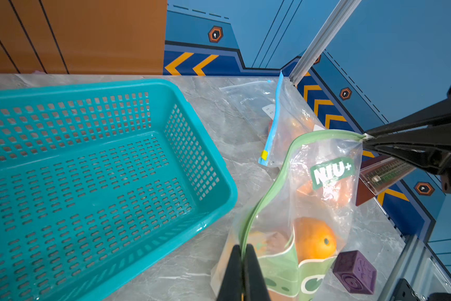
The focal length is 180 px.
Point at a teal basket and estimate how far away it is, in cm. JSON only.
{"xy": [116, 181], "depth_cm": 31.2}
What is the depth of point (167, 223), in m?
0.311
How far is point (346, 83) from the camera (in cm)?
68.6
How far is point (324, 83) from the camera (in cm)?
75.3
